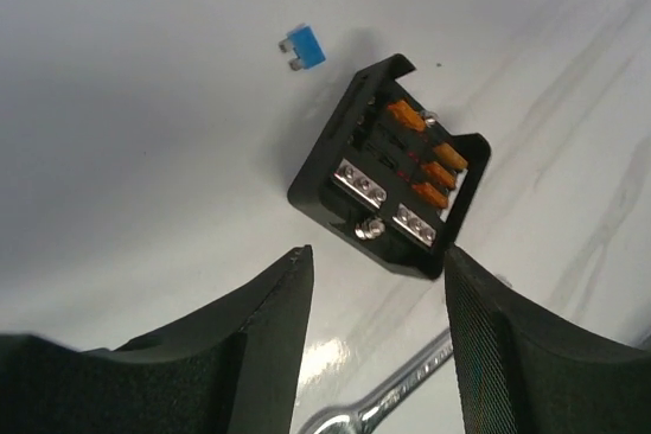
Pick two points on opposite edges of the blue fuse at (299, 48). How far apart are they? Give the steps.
Actual size: about 2.0 cm
Endpoints: (291, 31), (310, 68)
Size in pixels = sqrt((310 - 291)^2 + (68 - 31)^2) = 42 px
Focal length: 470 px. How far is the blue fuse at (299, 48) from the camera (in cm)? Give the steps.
Depth = focal length * actual size / size in pixels = 470 * 2.0 / 42 = 22.4 cm
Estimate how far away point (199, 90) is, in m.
0.203
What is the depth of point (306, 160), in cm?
23.2
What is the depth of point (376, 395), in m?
0.254
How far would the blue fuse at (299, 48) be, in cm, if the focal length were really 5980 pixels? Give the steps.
Depth = focal length * actual size / size in pixels = 5980 * 2.0 / 42 = 284.8 cm
